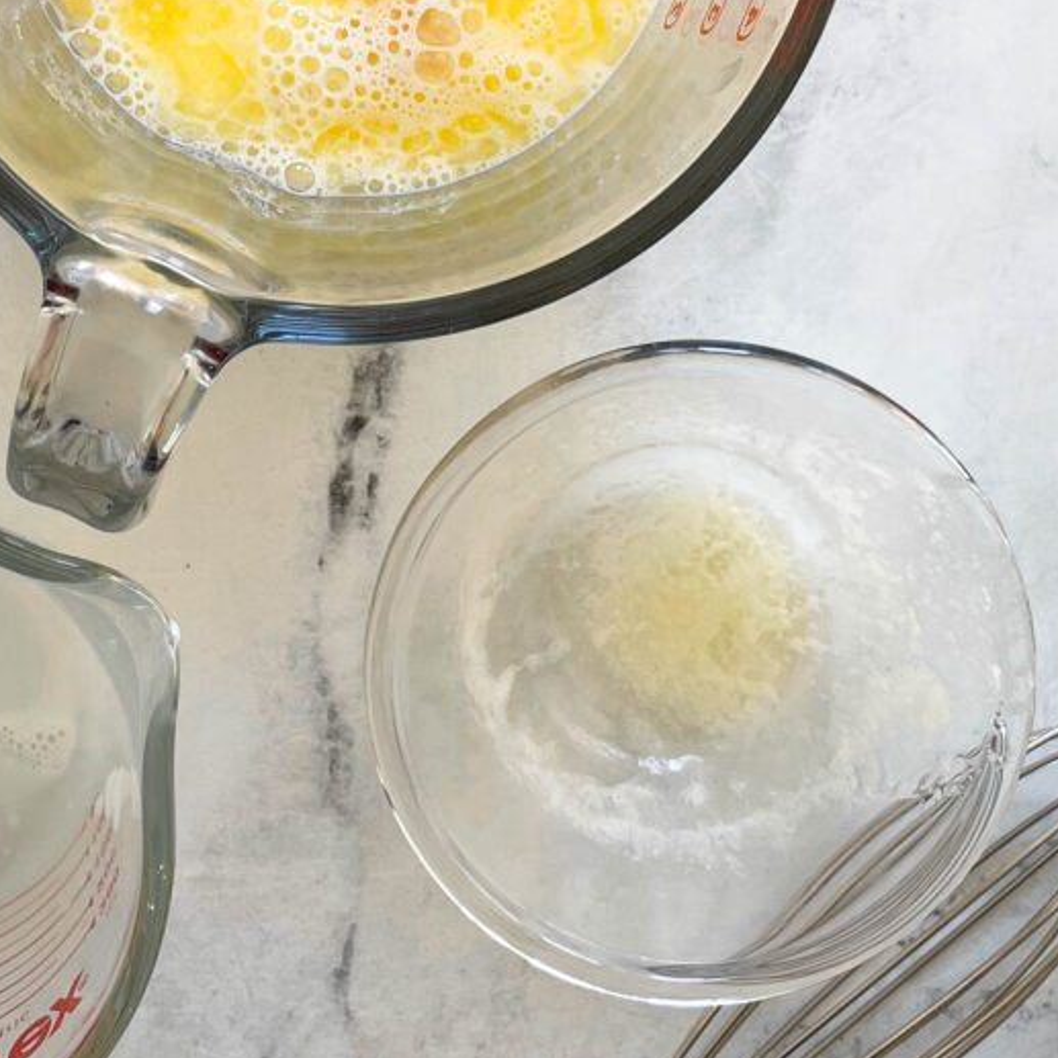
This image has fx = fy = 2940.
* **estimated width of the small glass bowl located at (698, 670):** 11 centimetres
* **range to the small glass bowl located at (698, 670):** 49 centimetres
